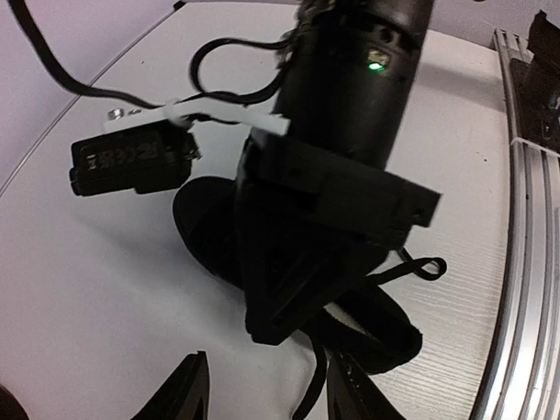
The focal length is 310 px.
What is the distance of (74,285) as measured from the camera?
293 mm

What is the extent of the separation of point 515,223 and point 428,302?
5.51 inches

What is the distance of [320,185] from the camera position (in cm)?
10.0

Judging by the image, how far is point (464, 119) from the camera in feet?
1.16

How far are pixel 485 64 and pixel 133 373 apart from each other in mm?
652

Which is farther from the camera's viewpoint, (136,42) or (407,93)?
(136,42)

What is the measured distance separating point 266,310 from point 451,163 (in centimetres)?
29.0

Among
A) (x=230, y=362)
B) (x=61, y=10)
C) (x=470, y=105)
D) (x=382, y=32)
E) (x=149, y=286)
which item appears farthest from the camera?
(x=61, y=10)

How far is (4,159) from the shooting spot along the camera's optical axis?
0.41m

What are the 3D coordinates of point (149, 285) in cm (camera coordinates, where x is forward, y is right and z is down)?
(28.8, -13.0, 7.6)

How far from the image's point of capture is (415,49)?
10.9 cm

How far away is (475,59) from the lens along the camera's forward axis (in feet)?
1.38

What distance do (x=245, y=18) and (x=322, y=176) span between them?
1.892 feet

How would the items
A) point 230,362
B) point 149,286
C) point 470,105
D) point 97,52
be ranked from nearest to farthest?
point 230,362, point 149,286, point 470,105, point 97,52

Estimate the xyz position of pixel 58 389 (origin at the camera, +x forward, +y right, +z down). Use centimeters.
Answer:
(23.4, -23.2, 19.1)

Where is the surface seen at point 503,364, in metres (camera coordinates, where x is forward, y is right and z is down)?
(0.205, 0.199, 0.137)

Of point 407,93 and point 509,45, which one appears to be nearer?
point 407,93

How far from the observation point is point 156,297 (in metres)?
0.28

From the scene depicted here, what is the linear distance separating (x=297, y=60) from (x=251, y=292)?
104 millimetres

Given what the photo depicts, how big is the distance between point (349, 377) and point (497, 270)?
0.875ft

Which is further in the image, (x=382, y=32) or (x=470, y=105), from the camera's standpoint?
(x=470, y=105)

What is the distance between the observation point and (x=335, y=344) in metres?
0.20

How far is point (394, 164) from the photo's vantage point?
0.33 m
